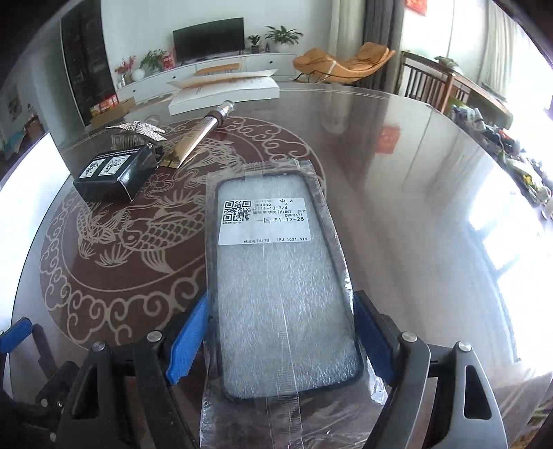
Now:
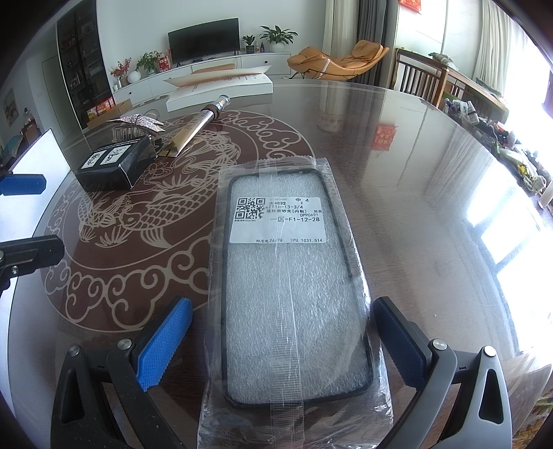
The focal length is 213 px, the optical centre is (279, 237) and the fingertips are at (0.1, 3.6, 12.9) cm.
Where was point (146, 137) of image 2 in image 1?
[146, 147]
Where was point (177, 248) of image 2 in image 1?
[180, 274]
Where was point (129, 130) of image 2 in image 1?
[128, 138]
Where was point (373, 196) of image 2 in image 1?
[376, 199]
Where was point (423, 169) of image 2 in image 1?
[426, 172]
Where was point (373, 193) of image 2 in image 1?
[376, 197]
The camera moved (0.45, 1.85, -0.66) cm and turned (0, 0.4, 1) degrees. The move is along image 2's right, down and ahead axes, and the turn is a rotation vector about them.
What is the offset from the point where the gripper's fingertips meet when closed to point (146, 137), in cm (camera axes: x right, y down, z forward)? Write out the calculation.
In image 1: (146, 147)
Lens distortion: too large to triangulate
Depth: about 18.2 cm
Right of the camera: about -14.8 cm
Down from the camera: about -11.0 cm
Offset = (right, down, depth) - fingertips = (-14.8, -11.0, 18.2) - (0.1, 3.6, 12.9) = (-14.9, -14.6, 5.3) cm
Between the fingers? no
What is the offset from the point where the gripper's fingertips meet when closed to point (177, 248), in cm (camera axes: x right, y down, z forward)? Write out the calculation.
In image 1: (180, 274)
Lens distortion: too large to triangulate
Depth: about 14.0 cm
Right of the camera: about -7.3 cm
Down from the camera: about 0.8 cm
Offset = (right, down, depth) - fingertips = (-7.3, 0.8, 14.0) - (0.1, 3.6, 12.9) = (-7.4, -2.8, 1.1) cm
Between the fingers? no
